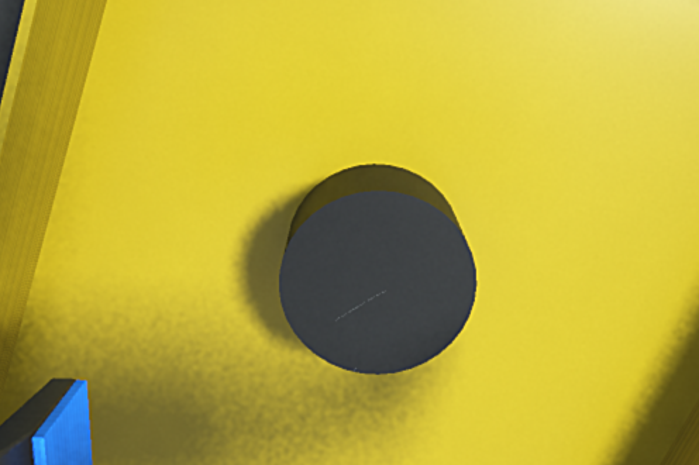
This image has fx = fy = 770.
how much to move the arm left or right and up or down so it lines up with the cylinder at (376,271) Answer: left: 0.4 cm and up: 0.9 cm
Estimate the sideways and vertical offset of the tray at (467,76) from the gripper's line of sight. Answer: right: 1.8 cm and up: 5.2 cm
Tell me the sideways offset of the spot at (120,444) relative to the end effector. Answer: left: 7.9 cm
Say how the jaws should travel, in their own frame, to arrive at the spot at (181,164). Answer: left: 5.5 cm, up: 3.0 cm and forward: 8.8 cm
